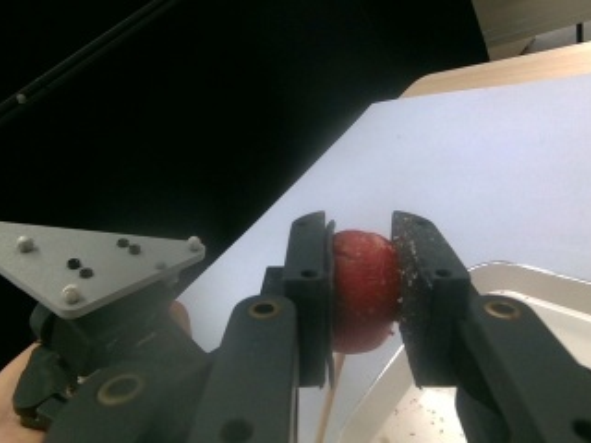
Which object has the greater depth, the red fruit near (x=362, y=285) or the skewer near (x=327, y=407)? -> The skewer
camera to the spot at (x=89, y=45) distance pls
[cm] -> 97.7 cm
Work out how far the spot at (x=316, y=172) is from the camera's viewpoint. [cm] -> 53.0 cm
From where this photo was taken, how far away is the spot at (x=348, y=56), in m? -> 1.139 m
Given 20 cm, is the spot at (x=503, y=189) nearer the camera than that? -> No
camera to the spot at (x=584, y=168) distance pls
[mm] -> 258 mm
